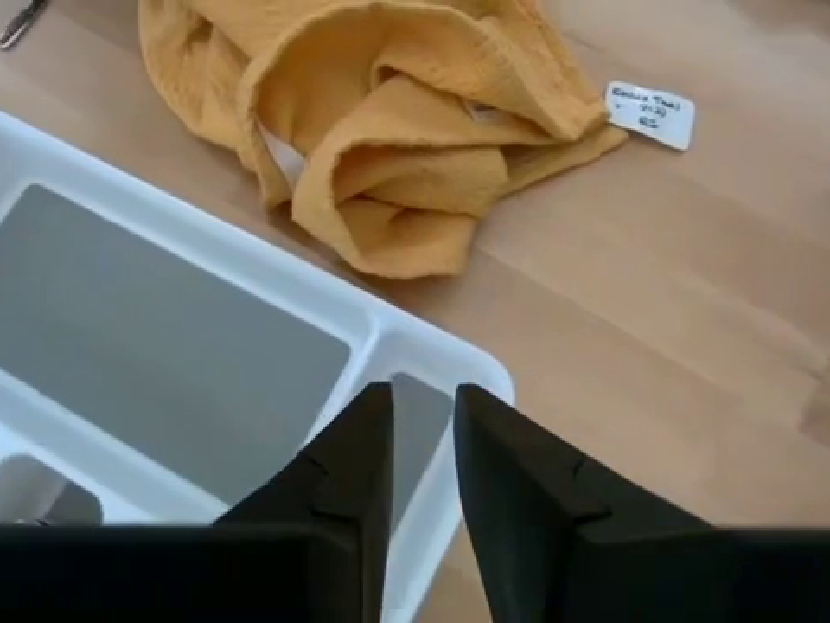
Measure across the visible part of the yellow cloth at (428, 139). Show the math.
Real size: about 22.4 cm
Edge pixels: (206, 139), (623, 139)
Size in pixels = 623 - 206 = 417 px
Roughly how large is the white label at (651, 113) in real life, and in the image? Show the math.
Real size: about 5.0 cm
Edge pixels: (605, 98), (691, 126)
Size in pixels = sqrt((691 - 605)^2 + (126 - 98)^2) = 90 px
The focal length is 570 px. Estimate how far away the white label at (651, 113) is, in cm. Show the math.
Distance = focal length * real size / size in pixels = 570 * 5.0 / 90 = 31.7 cm
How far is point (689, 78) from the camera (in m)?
0.321
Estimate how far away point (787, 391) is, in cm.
27.5
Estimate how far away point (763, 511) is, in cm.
26.2
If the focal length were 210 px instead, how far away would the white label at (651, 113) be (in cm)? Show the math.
Distance = focal length * real size / size in pixels = 210 * 5.0 / 90 = 11.7 cm
